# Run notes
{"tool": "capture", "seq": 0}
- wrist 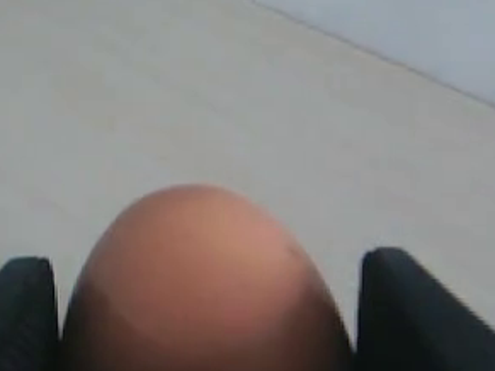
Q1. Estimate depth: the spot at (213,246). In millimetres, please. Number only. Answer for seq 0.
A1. 111

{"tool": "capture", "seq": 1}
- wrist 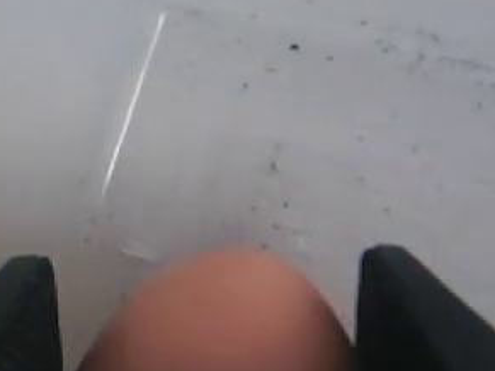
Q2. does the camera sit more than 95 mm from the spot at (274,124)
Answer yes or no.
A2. Yes.

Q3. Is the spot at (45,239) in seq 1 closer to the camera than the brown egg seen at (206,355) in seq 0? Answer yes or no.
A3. No.

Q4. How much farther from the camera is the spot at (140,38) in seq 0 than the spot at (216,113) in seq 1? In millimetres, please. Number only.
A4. 363

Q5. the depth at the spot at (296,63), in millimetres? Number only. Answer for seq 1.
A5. 151

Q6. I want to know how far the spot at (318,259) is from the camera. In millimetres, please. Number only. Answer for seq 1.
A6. 148

